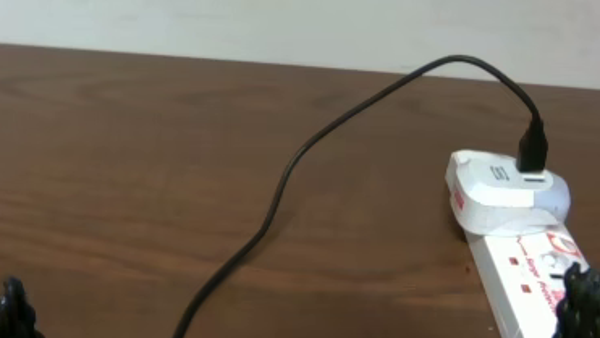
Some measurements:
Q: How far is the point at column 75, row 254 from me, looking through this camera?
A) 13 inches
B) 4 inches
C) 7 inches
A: A) 13 inches
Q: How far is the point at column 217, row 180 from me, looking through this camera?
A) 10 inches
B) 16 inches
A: B) 16 inches
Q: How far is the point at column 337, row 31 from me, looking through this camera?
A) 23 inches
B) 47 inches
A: A) 23 inches
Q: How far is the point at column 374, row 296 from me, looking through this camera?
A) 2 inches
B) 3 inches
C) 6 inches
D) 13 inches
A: D) 13 inches
